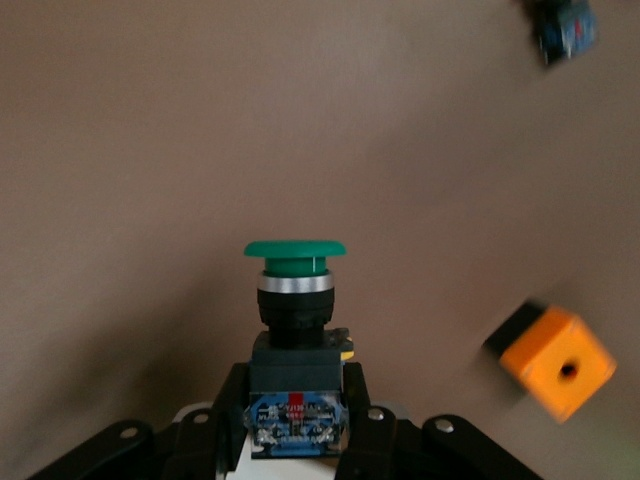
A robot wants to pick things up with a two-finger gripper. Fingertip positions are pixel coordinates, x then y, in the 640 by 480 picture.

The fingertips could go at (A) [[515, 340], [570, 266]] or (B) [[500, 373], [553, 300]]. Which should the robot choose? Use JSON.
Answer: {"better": "B", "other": "finger_hits_object"}

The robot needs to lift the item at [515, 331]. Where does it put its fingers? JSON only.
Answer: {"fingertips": [[500, 371], [562, 309]]}

